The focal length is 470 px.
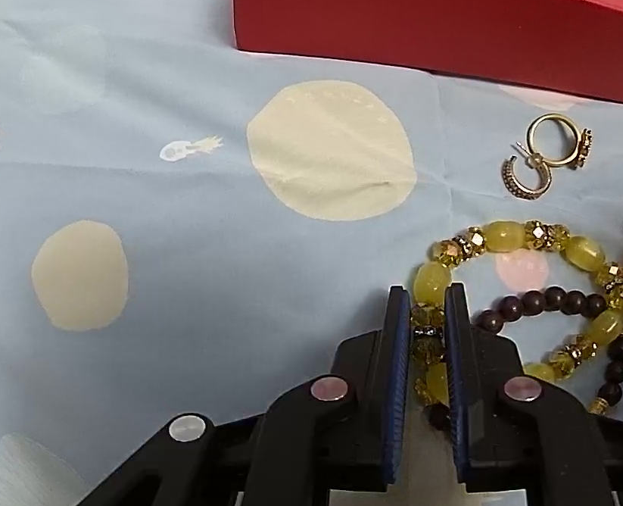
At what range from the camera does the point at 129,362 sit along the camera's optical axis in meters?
0.123

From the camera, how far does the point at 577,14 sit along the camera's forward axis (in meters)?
0.116

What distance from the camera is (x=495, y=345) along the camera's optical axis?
9.2cm

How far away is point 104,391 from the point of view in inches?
4.73

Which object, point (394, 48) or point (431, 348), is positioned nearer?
point (431, 348)

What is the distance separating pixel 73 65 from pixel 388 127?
0.396 feet

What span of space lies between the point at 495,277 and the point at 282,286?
6.4 centimetres

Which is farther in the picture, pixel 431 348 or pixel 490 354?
pixel 431 348

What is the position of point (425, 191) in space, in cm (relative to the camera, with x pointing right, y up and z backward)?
(3.6, 1.9, -14.2)

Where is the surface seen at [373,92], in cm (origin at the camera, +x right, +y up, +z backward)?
(2.0, 5.4, -15.1)

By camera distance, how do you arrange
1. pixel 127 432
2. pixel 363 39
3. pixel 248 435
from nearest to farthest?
pixel 248 435
pixel 127 432
pixel 363 39

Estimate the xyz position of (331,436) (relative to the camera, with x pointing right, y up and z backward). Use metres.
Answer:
(0.002, -0.032, -0.076)

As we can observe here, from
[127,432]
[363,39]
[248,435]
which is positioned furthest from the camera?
[363,39]

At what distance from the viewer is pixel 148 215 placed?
0.136 metres

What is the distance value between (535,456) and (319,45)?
5.40 inches

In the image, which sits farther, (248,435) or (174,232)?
(174,232)

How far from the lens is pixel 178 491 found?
6.2 cm

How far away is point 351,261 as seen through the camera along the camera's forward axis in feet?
0.442

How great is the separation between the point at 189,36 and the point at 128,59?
2.4cm

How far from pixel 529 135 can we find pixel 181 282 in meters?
0.128

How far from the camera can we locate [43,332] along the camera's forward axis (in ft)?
0.406

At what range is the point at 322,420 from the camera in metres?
0.076
